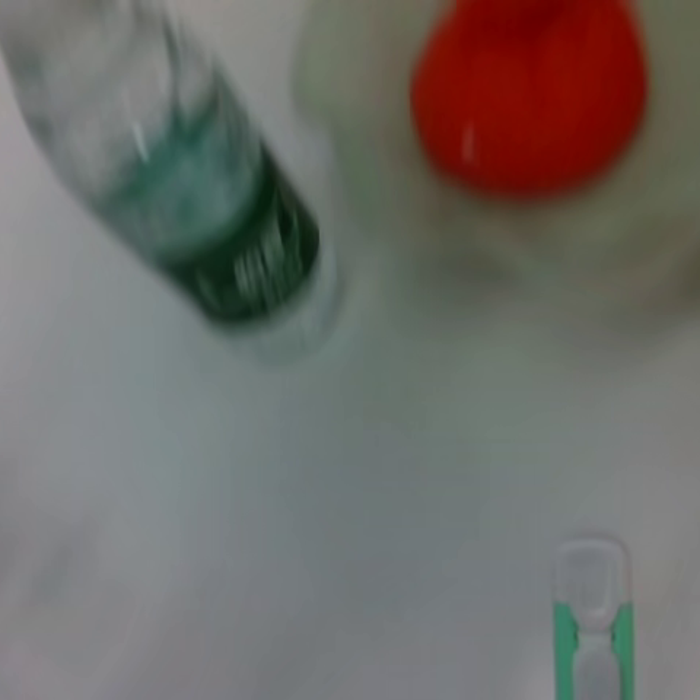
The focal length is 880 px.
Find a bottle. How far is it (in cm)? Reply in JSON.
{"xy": [131, 110], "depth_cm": 25.3}
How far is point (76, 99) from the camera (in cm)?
24.9
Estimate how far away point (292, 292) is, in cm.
33.5
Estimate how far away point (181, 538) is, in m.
0.347
